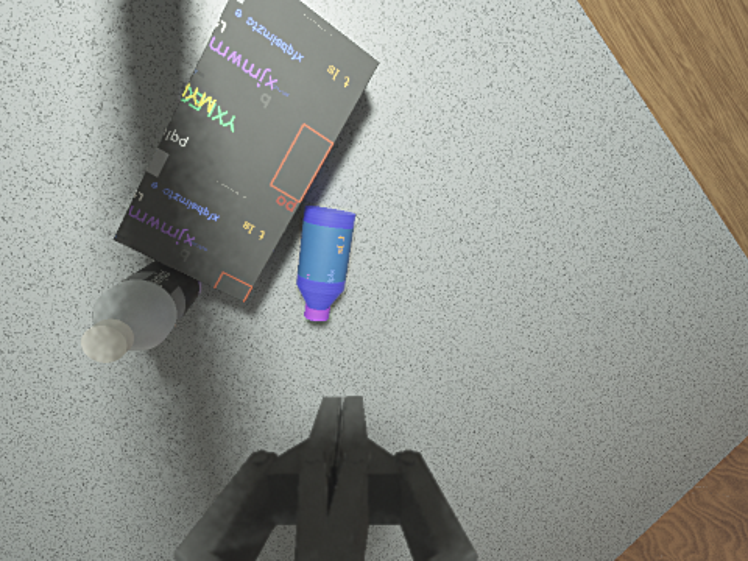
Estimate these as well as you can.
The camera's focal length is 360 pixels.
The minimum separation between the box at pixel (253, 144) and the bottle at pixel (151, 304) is 1.2 cm.
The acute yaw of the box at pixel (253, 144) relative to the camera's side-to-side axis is 58 deg.
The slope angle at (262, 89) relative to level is 0 deg.
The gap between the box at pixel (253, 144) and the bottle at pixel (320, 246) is 0.8 cm.
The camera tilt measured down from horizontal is 70 deg.
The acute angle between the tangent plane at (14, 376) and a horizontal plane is 0 deg.
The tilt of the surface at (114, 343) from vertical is 90 deg.
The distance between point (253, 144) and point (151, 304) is 16.3 cm.
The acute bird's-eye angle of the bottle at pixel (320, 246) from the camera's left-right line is 80 deg.
